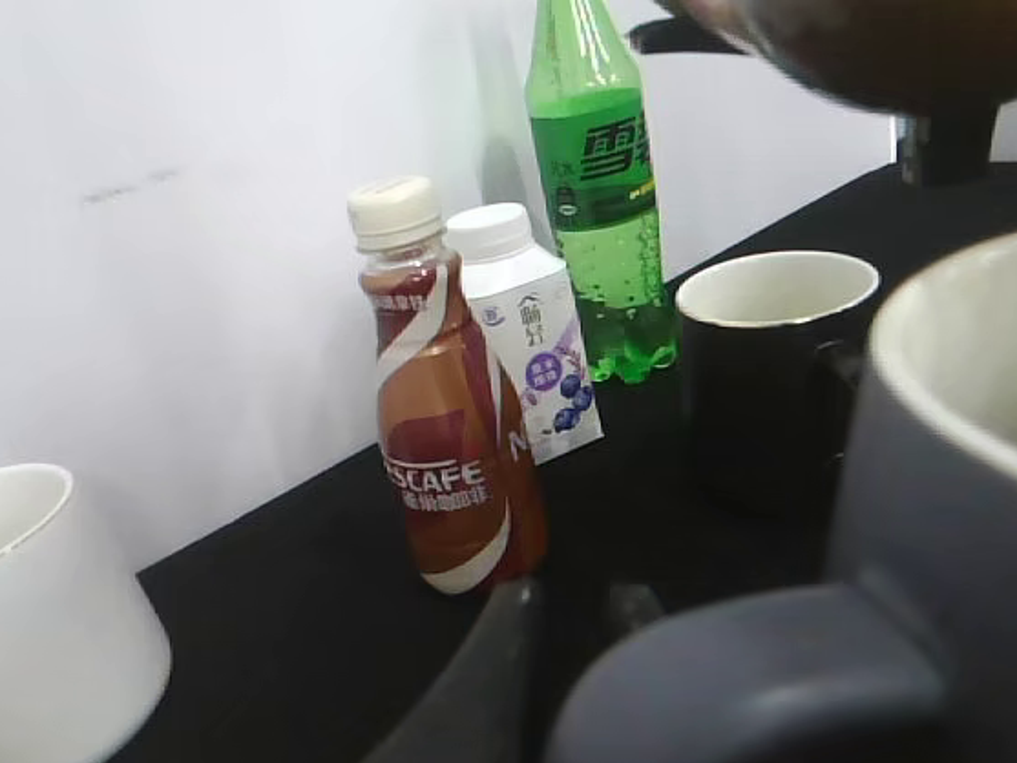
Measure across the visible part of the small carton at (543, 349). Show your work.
Physical span: about 12.5 cm
Edge pixels: (484, 207), (584, 446)
Apparent span = sqrt((584 - 484)^2 + (446 - 207)^2) = 259 px
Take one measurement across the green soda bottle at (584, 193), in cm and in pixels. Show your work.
Physical span: about 5.7 cm
Edge pixels: (546, 199), (654, 183)
Apparent span = sqrt((654 - 546)^2 + (199 - 183)^2) = 109 px
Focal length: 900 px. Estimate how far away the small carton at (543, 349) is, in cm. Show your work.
Depth = focal length * physical span / apparent span = 900 * 12.5 / 259 = 43.4 cm
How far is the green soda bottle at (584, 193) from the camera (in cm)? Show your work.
Depth = focal length * physical span / apparent span = 900 * 5.7 / 109 = 47.1 cm
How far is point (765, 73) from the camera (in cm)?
65.7
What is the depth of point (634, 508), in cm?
39.0
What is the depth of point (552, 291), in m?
0.414
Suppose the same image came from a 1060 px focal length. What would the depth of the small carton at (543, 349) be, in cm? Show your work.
Depth = focal length * physical span / apparent span = 1060 * 12.5 / 259 = 51.2 cm
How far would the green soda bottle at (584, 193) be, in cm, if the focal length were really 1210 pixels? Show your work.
Depth = focal length * physical span / apparent span = 1210 * 5.7 / 109 = 63.3 cm
